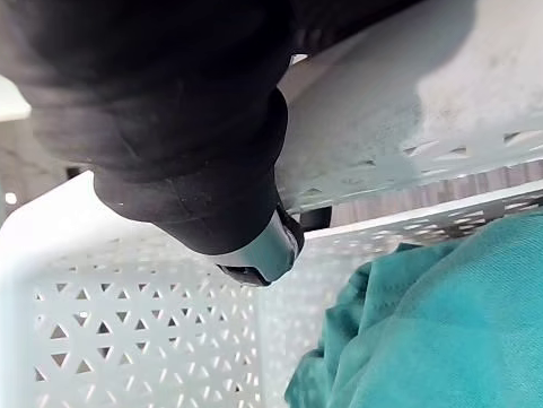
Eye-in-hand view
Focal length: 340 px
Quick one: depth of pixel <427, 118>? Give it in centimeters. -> Approximately 7.0 centimeters.
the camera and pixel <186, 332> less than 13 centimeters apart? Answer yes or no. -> no
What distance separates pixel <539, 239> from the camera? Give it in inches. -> Depth: 3.8 inches.
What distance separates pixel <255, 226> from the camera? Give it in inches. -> Somewhere near 3.1 inches.
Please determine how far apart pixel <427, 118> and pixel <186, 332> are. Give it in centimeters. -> I get 17.9 centimeters.
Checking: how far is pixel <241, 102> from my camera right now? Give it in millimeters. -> About 57 millimeters from the camera.
